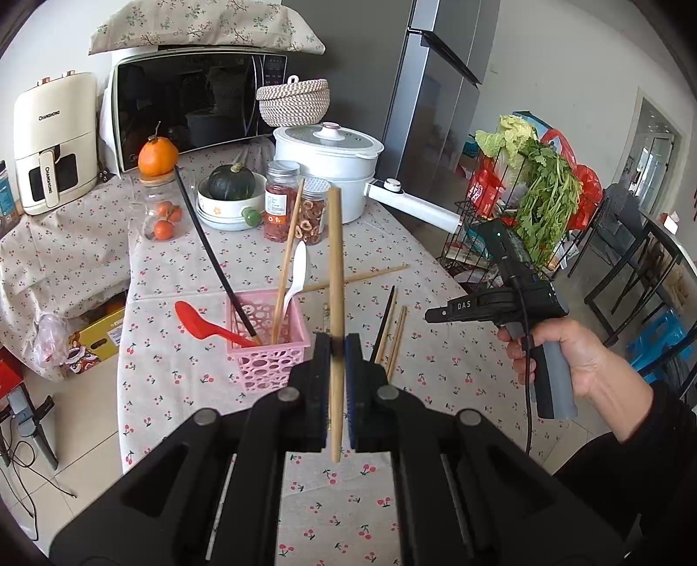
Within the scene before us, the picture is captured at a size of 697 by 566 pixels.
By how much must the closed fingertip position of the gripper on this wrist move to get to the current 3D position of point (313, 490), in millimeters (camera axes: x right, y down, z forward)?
(-23, 185, 75)

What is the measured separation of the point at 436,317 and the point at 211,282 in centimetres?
33.6

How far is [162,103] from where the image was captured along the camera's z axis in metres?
0.385

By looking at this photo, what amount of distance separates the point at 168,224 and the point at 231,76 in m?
0.377

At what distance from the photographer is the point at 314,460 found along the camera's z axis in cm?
23.3

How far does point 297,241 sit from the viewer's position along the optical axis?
514 mm

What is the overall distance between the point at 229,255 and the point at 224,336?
10.64 inches

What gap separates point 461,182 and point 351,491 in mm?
2503

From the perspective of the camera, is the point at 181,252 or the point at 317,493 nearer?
the point at 317,493

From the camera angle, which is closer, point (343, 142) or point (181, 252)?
point (181, 252)

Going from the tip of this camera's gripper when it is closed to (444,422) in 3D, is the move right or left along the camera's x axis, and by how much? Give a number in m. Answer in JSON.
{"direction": "right", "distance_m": 0.031}

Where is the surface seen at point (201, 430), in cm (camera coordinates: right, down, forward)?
(-3.7, 4.3, 5.7)

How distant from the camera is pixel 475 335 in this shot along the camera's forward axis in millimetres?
396

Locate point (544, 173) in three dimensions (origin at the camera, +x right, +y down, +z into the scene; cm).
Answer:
(33.7, -16.3, 31.4)

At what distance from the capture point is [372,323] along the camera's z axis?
39.6cm

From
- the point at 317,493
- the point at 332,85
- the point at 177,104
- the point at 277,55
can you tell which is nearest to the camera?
the point at 317,493

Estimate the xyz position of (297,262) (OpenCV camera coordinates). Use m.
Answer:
(-0.038, -0.011, 0.259)

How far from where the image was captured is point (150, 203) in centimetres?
39.5

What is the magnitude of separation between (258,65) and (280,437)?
733mm

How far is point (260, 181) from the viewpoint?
1.718 ft

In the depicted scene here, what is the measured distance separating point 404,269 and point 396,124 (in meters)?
0.425

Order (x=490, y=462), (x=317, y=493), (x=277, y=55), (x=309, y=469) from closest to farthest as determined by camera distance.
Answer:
(x=490, y=462) < (x=317, y=493) < (x=309, y=469) < (x=277, y=55)

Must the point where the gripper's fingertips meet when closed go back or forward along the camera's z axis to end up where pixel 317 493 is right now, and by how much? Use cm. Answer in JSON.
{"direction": "forward", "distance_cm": 7.3}

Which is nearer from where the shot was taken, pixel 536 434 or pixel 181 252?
pixel 536 434

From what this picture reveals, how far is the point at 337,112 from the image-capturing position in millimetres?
730

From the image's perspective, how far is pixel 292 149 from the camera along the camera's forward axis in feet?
1.489

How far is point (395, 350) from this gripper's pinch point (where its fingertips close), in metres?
0.255
